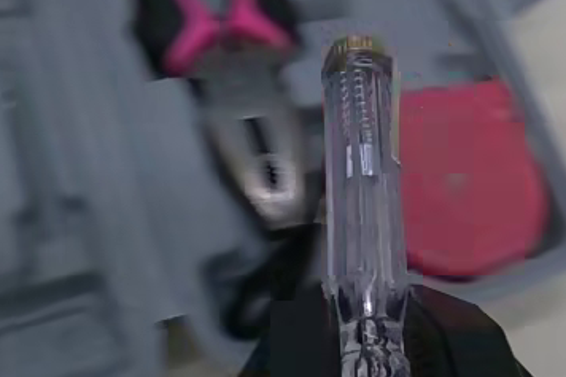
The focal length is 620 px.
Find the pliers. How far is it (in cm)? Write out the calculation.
Pixel: (231, 58)
Edge pixels: (146, 59), (295, 19)
Apparent span = √((295 − 146)² + (59 − 19)²) = 154 px
Physical span ≈ 4.5 cm
Depth = focal length × physical span / apparent span = 620 × 4.5 / 154 = 18.1 cm
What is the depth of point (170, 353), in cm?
16.0
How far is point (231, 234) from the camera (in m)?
0.164
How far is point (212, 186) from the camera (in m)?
0.167
